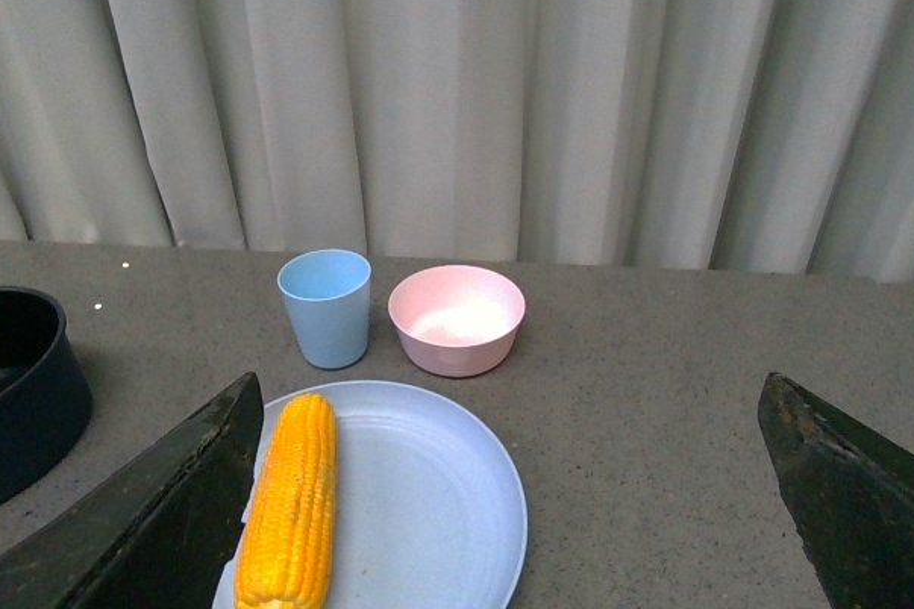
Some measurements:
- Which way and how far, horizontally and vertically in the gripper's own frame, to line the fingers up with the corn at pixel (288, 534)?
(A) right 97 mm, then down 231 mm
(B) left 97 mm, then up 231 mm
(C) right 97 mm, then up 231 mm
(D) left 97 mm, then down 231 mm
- (D)
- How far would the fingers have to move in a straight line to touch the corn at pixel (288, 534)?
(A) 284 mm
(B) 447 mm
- (A)
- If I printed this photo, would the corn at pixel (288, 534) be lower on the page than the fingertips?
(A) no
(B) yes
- (B)
